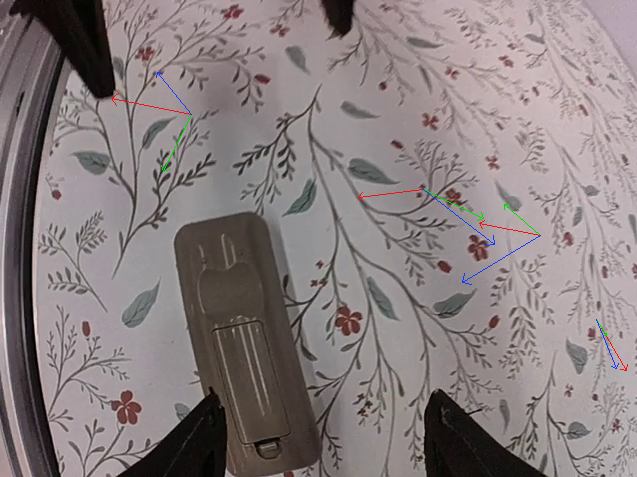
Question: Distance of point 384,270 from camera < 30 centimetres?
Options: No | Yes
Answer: Yes

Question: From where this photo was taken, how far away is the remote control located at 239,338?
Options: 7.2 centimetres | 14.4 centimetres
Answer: 14.4 centimetres

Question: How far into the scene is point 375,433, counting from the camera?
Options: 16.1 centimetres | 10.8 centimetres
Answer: 16.1 centimetres

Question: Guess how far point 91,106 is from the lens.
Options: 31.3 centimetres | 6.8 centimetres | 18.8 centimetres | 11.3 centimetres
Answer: 18.8 centimetres

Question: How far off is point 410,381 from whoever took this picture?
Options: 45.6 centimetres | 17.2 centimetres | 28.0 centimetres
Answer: 17.2 centimetres

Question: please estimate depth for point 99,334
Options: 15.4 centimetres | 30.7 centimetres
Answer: 15.4 centimetres

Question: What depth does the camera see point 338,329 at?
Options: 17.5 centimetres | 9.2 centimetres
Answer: 17.5 centimetres

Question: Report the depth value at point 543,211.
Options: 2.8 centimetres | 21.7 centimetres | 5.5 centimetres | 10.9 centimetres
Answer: 21.7 centimetres

